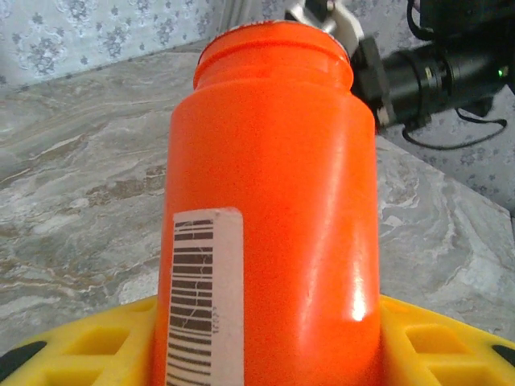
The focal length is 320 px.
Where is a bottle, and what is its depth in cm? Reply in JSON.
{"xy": [273, 202], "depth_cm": 5.9}
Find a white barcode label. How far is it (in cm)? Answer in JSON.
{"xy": [201, 297], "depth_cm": 5.9}
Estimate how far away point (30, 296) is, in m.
0.249
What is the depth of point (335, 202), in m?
0.062
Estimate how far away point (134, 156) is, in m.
0.389
